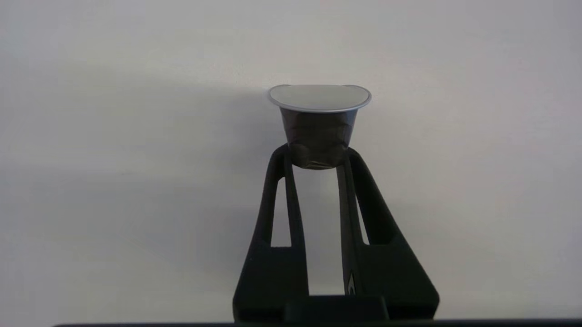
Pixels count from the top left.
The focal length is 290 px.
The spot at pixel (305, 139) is 39 millimetres above the table.
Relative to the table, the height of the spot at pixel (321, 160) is 39 millimetres.
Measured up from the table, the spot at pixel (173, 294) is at 0 millimetres.
